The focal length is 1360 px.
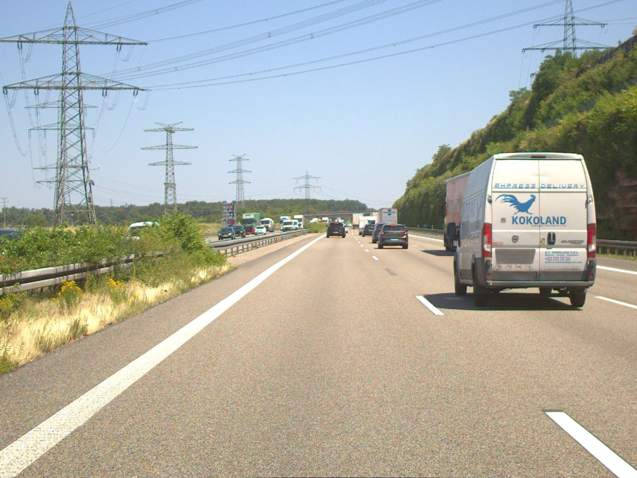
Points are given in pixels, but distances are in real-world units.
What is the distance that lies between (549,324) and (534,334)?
1824mm

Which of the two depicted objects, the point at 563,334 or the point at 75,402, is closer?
the point at 75,402

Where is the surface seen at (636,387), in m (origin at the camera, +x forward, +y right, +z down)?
(12.57, 2.93, 1.37)

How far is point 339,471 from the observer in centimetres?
835

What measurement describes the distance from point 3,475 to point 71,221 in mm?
16110

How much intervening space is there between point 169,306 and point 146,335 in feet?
20.4

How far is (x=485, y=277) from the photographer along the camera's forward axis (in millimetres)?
25518

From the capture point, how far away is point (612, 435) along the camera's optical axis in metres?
9.79

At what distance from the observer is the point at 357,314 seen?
2229 cm

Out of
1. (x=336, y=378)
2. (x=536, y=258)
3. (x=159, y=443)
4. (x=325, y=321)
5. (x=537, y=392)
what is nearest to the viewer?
(x=159, y=443)

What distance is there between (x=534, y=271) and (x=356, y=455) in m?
14.1

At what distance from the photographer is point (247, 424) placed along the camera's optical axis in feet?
33.6

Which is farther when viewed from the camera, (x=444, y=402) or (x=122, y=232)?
(x=122, y=232)

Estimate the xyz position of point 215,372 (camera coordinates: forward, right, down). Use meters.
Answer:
(13.74, -1.03, 1.33)

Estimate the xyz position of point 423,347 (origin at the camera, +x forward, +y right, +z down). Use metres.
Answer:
(16.64, 1.28, 1.31)

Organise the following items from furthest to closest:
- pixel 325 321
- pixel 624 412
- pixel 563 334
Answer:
pixel 325 321
pixel 563 334
pixel 624 412

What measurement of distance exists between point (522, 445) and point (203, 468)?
2315 mm

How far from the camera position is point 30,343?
15.1 meters

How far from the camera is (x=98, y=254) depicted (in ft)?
85.1

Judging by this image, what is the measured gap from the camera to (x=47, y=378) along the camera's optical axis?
1307 cm

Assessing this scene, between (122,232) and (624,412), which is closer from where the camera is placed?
(624,412)

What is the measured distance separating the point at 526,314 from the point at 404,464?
14.2 metres

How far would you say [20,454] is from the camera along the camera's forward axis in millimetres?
8805
